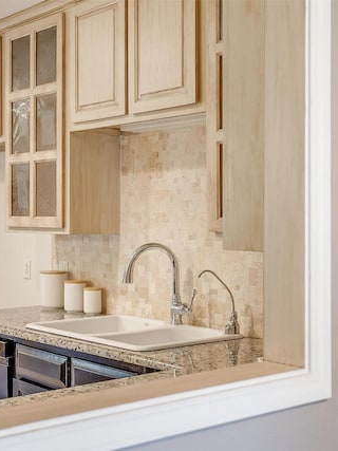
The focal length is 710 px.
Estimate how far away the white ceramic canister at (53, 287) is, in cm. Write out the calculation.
Endpoints: (53, 270), (53, 309)
Actual span ~ 20.8 cm
Span in pixels = 309 - 270 = 39 px
Distance = focal length * actual span / span in pixels = 710 * 20.8 / 39 = 378.7 cm
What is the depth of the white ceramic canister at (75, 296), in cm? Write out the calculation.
Endpoints: (75, 280), (75, 312)
Actual span ~ 17.1 cm
Span in pixels = 312 - 280 = 32 px
Distance = focal length * actual span / span in pixels = 710 * 17.1 / 32 = 379.4 cm
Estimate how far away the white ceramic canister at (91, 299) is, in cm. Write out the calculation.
Endpoints: (92, 286), (92, 314)
Actual span ~ 14.3 cm
Span in pixels = 314 - 286 = 28 px
Distance = focal length * actual span / span in pixels = 710 * 14.3 / 28 = 362.6 cm
